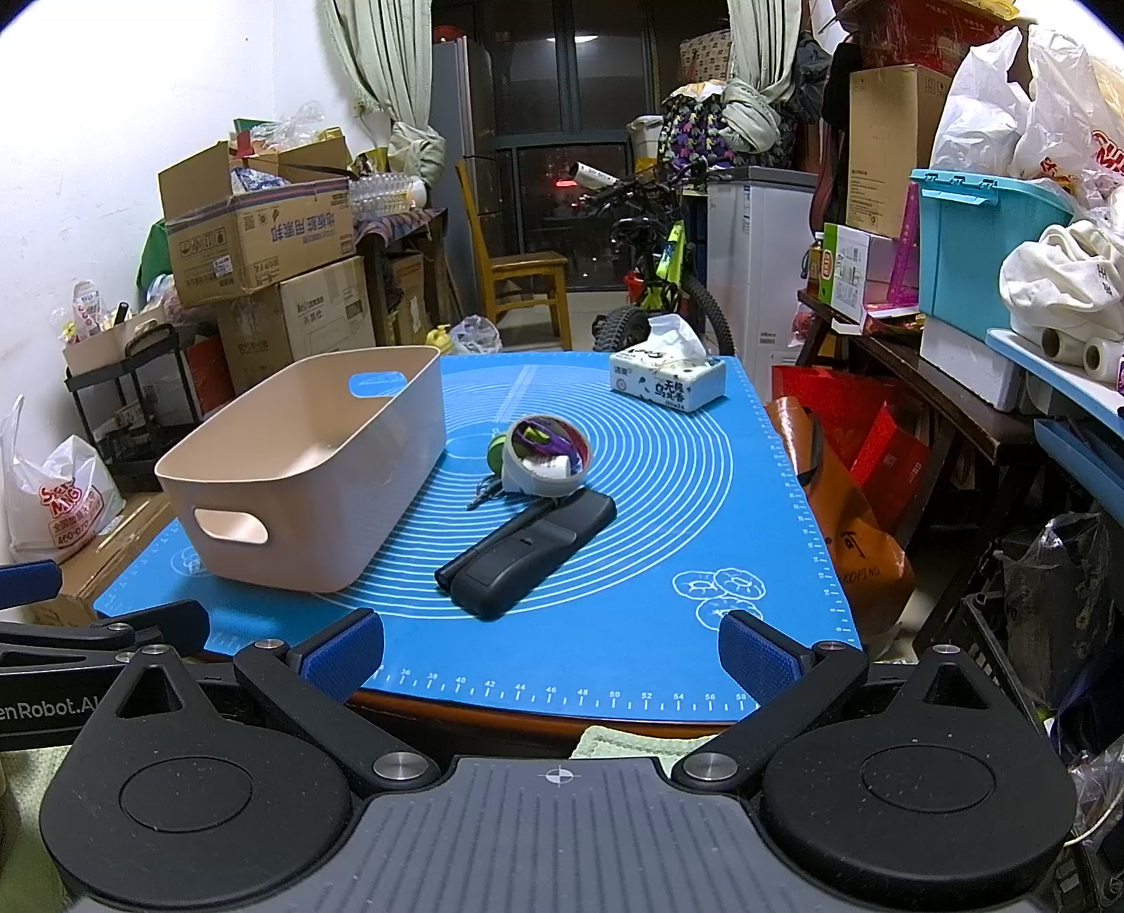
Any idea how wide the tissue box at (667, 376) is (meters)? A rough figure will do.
0.11 m
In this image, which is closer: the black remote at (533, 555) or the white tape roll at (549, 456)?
the black remote
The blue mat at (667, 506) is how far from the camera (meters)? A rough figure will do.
0.47 m
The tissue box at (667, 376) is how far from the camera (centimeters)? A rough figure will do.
63 cm
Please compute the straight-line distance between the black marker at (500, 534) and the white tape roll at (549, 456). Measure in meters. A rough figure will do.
0.10 m
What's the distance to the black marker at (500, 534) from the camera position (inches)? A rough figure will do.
17 in
